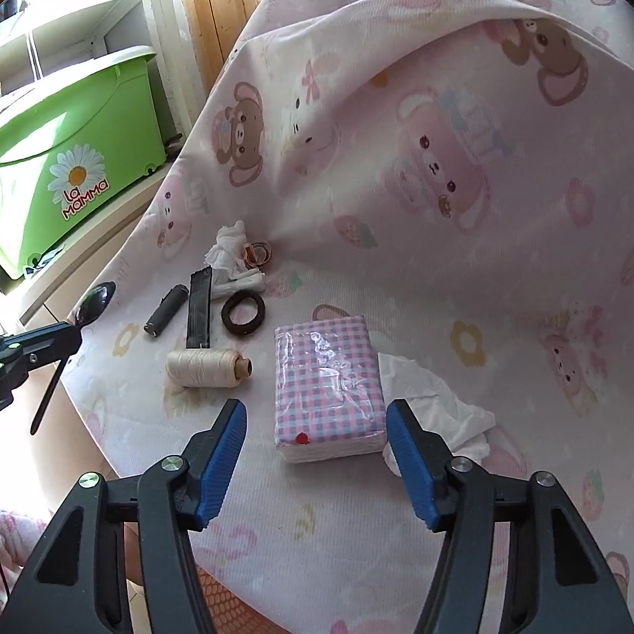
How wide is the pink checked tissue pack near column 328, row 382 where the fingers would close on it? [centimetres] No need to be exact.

5 cm

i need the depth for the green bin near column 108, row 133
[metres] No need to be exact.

0.35 m

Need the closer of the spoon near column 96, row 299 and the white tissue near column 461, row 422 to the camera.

The white tissue

